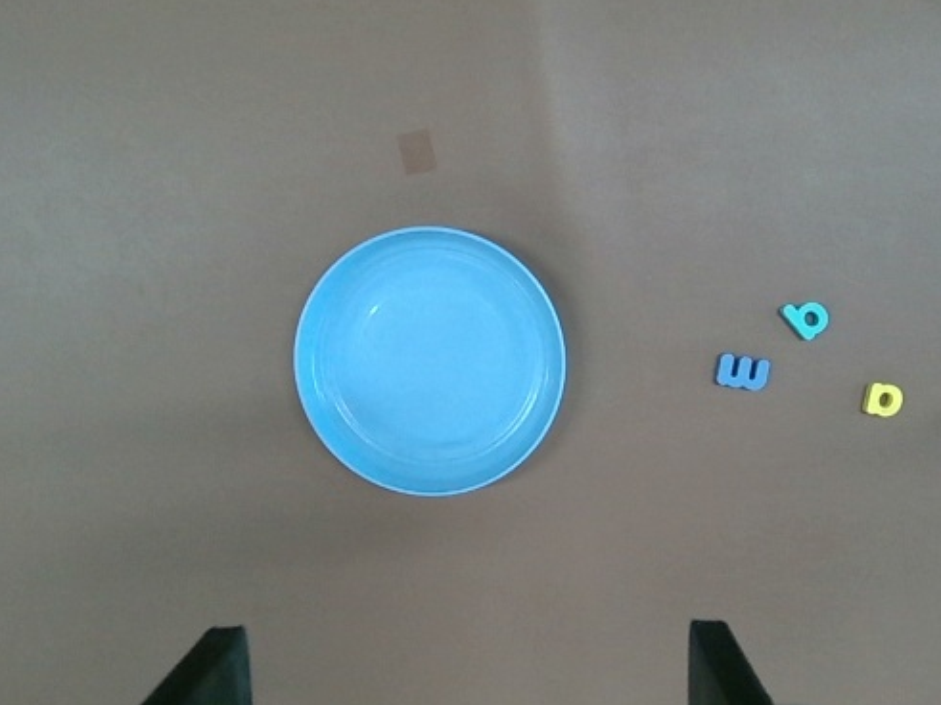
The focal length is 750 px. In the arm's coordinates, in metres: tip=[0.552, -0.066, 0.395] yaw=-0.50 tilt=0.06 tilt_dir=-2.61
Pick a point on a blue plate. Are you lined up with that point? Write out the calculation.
Blue plate: pixel (430, 340)
Where the gripper would land: (523, 365)
Error right in the image ≈ -0.069 m
Error up in the image ≈ 0.020 m
Image right, in the arm's axes = (cos(yaw), sin(yaw)) = (cos(-0.50), sin(-0.50)) = (0.878, -0.479)
Image up, in the arm's axes = (-sin(yaw), cos(yaw)) = (0.479, 0.878)
Move = error right × image right + error up × image up = -0.069 × (0.878, -0.479) + 0.020 × (0.479, 0.878) = (-0.051, 0.051) m
Goal = tip + move = (0.552, -0.066) + (-0.051, 0.051) = (0.501, -0.015) m
Distance to move = √((-0.051)² + 0.051²) = 0.072 m
Lined up (within 0.02 m)? 0.072 ≥ 0.02, so no
